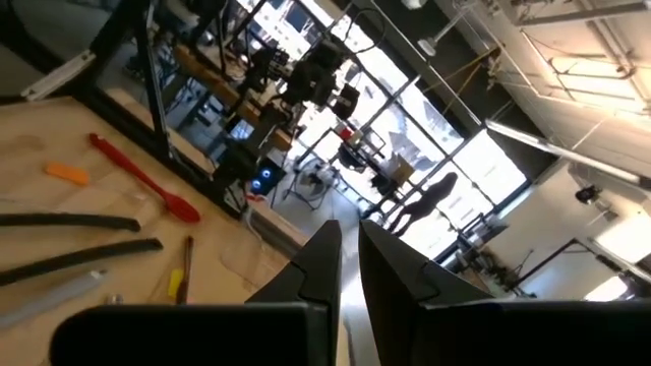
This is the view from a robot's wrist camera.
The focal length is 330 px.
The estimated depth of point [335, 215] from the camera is 413.9 centimeters.
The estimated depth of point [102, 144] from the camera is 64.5 centimeters.
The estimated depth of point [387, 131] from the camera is 454.1 centimeters.
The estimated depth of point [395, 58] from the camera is 423.3 centimeters.
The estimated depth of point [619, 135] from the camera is 330.6 centimeters.
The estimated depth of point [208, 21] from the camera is 174.7 centimeters.
